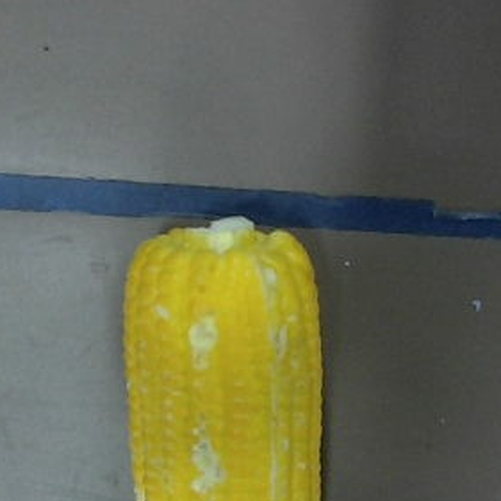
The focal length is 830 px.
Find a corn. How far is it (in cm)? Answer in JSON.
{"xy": [223, 320], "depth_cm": 19.5}
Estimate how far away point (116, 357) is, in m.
0.246
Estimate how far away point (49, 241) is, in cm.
23.8
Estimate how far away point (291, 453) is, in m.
0.207
